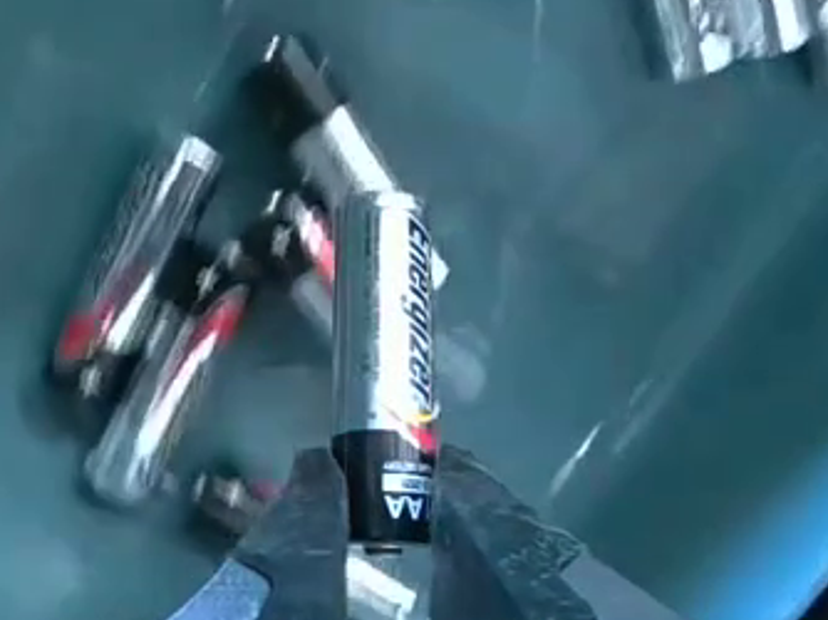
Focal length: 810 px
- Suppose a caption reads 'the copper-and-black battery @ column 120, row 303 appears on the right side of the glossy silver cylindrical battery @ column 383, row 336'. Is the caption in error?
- yes
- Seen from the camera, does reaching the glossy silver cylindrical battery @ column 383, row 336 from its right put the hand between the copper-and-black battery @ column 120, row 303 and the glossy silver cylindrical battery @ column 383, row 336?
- no
